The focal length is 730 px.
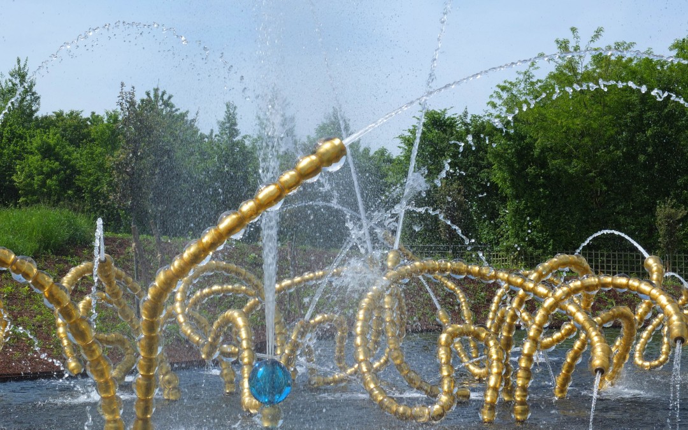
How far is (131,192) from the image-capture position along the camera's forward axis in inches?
646

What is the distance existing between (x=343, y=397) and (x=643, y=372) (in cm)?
403

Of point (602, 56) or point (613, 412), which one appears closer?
point (613, 412)

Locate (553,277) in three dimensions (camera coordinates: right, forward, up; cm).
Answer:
(213, 739, -64)

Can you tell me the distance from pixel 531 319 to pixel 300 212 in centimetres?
1523

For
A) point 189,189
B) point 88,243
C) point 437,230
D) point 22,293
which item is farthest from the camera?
point 437,230

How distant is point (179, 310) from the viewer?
6.50 metres

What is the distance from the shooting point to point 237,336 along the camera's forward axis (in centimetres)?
618

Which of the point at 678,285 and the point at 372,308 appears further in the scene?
the point at 678,285

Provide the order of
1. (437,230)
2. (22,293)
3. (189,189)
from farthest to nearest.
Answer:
(437,230)
(189,189)
(22,293)

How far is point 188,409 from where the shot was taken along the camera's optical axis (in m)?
6.56

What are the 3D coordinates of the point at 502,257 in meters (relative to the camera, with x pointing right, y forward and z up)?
(5.85, 26.81, -1.55)

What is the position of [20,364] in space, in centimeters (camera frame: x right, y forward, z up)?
(-461, 1032, -213)

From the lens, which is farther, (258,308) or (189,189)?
(189,189)

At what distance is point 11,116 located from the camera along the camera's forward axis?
37969 millimetres

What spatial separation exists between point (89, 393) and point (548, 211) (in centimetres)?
2269

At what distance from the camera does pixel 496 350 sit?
5684mm

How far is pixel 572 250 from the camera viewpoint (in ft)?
90.0

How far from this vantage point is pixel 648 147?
27953mm

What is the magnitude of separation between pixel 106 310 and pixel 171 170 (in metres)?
6.72

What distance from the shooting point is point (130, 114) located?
15.9 meters

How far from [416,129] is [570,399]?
30.9 m

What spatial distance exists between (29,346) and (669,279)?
56.8 ft
